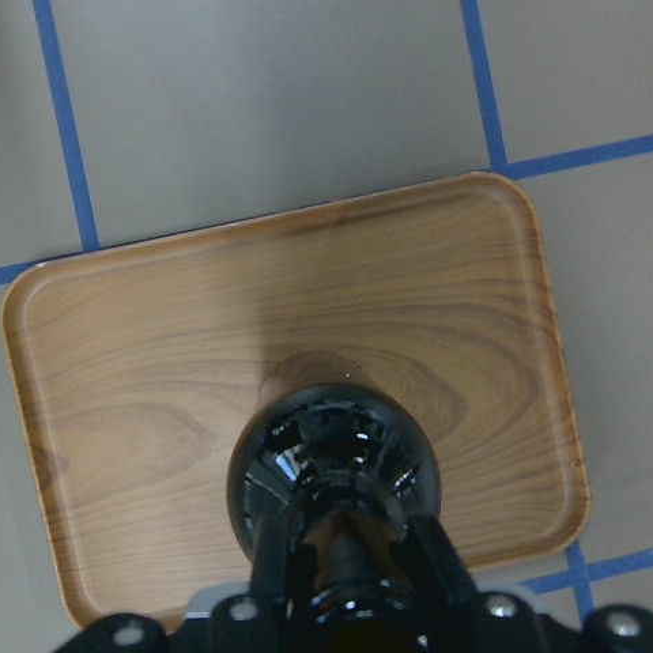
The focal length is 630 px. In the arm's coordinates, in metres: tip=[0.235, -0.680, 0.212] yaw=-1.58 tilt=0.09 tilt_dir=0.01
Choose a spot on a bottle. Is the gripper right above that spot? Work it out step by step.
Bottle: pixel (331, 470)
Spot straight below the gripper: (349, 554)
Error right in the picture ≈ -0.004 m
Error up in the picture ≈ 0.016 m
Picture right, in the arm's axes = (cos(yaw), sin(yaw)) = (cos(-1.58), sin(-1.58)) = (-0.009, -1.000)
Picture up, in the arm's axes = (-sin(yaw), cos(yaw)) = (1.000, -0.009)
Move = error right * picture right + error up * picture up = -0.004 * (-0.009, -1.000) + 0.016 * (1.000, -0.009) = (0.016, 0.004) m
Goal = tip + move = (0.235, -0.680) + (0.016, 0.004) = (0.251, -0.676) m
Length of the move = sqrt(0.016^2 + 0.004^2) = 0.016 m
Lined up (within 0.02 m)? 0.016 < 0.02, so yes
